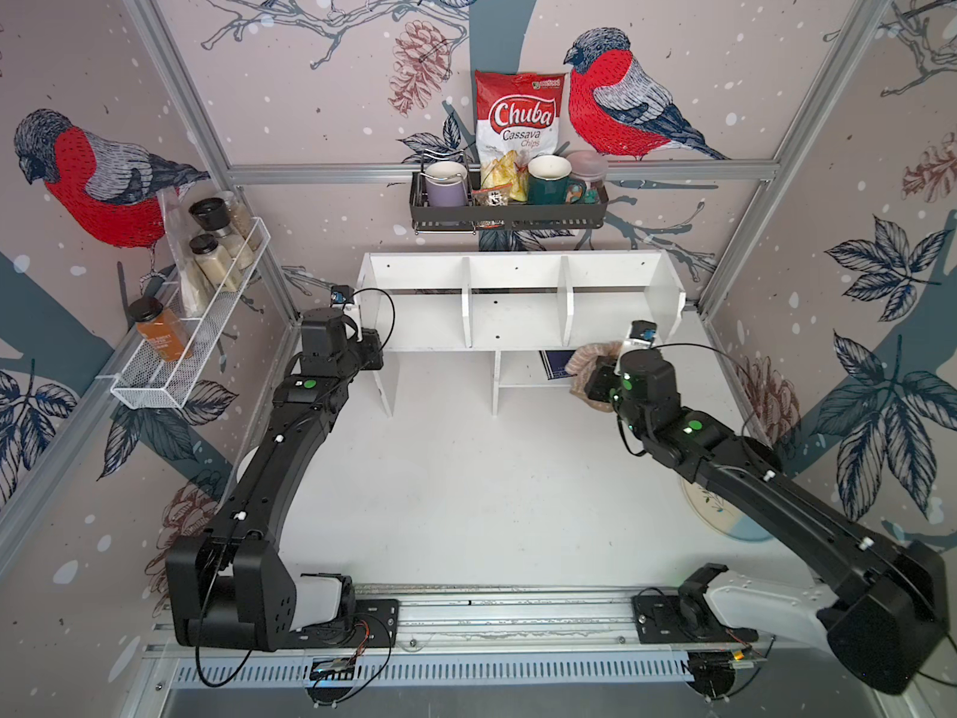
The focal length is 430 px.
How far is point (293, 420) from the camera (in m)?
0.53
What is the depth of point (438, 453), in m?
0.95
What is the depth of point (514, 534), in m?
0.86
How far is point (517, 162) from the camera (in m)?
0.85
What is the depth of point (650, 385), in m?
0.57
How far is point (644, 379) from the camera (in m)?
0.57
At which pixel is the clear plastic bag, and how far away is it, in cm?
(196, 293), 71.6 cm
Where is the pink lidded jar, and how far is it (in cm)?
(590, 166), 86.0 cm
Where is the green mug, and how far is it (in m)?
(549, 180), 0.816 m
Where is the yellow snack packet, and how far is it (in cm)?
(505, 178), 86.1 cm
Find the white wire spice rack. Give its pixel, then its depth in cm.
(155, 378), 69.8 cm
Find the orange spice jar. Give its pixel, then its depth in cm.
(165, 332), 67.4 cm
